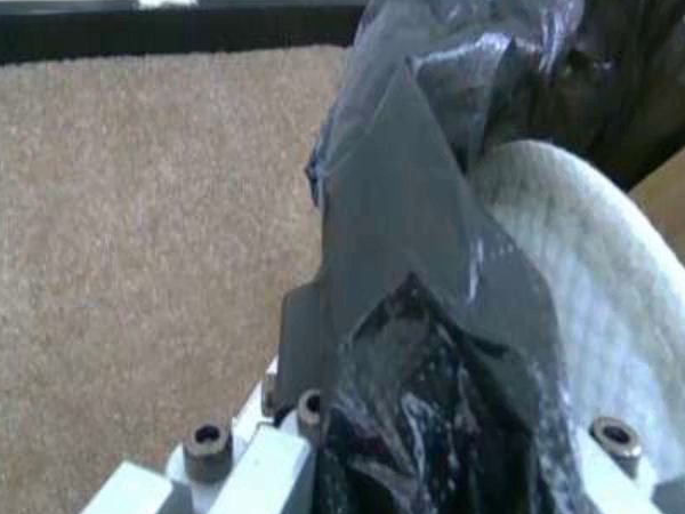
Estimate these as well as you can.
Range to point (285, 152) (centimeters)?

58.3 centimeters

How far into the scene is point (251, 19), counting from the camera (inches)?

22.8 inches

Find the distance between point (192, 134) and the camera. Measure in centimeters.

53.9 centimeters

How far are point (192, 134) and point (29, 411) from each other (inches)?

9.6 inches

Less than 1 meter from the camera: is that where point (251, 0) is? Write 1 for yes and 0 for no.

1

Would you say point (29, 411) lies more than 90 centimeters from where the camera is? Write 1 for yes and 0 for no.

0

